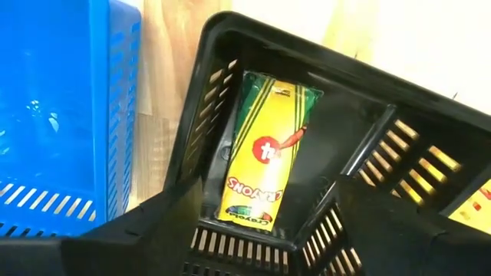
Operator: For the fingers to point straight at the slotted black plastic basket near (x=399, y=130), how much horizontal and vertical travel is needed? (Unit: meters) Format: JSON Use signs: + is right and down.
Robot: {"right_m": 0.066, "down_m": -0.017}
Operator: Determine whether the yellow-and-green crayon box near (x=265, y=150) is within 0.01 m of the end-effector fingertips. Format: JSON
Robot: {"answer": false}
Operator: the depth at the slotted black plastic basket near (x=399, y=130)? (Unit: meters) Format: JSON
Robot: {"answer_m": 0.125}
